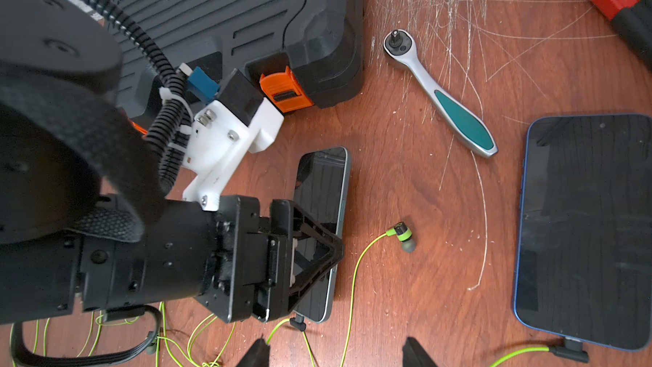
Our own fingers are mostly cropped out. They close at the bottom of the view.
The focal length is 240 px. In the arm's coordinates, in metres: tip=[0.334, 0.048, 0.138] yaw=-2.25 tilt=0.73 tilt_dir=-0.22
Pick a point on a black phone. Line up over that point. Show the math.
Black phone: pixel (584, 271)
Spot straight below the gripper: (392, 303)
Error right in the picture ≈ 0.131 m
Error up in the picture ≈ 0.027 m
Picture right, in the arm's axes = (cos(yaw), sin(yaw)) = (cos(-2.25), sin(-2.25)) = (-0.628, -0.778)
Picture up, in the arm's axes = (-sin(yaw), cos(yaw)) = (0.778, -0.628)
Move = error right × picture right + error up × picture up = 0.131 × (-0.628, -0.778) + 0.027 × (0.778, -0.628) = (-0.061, -0.119) m
Goal = tip + move = (0.334, 0.048) + (-0.061, -0.119) = (0.273, -0.071) m
Length of the move = √((-0.061)² + (-0.119)²) = 0.134 m
Already lined up (within 0.02 m)? 0.134 ≥ 0.02, so no
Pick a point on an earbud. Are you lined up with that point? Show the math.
Earbud: pixel (400, 229)
Spot straight below the gripper: (392, 303)
Error right in the picture ≈ 0.011 m
Error up in the picture ≈ 0.058 m
Picture right, in the arm's axes = (cos(yaw), sin(yaw)) = (cos(-2.25), sin(-2.25)) = (-0.628, -0.778)
Picture up, in the arm's axes = (-sin(yaw), cos(yaw)) = (0.778, -0.628)
Move = error right × picture right + error up × picture up = 0.011 × (-0.628, -0.778) + 0.058 × (0.778, -0.628) = (0.038, -0.045) m
Goal = tip + move = (0.334, 0.048) + (0.038, -0.045) = (0.372, 0.003) m
Length of the move = √(0.038² + (-0.045)²) = 0.059 m
Lined up (within 0.02 m)? 0.059 ≥ 0.02, so no
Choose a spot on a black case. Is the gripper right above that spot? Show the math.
Black case: pixel (255, 37)
Spot straight below the gripper: (392, 303)
Error right in the picture ≈ -0.098 m
Error up in the picture ≈ 0.212 m
Picture right, in the arm's axes = (cos(yaw), sin(yaw)) = (cos(-2.25), sin(-2.25)) = (-0.628, -0.778)
Picture up, in the arm's axes = (-sin(yaw), cos(yaw)) = (0.778, -0.628)
Move = error right × picture right + error up × picture up = -0.098 × (-0.628, -0.778) + 0.212 × (0.778, -0.628) = (0.226, -0.057) m
Goal = tip + move = (0.334, 0.048) + (0.226, -0.057) = (0.560, -0.009) m
Length of the move = √(0.226² + (-0.057)²) = 0.233 m
Lined up (within 0.02 m)? 0.233 ≥ 0.02, so no
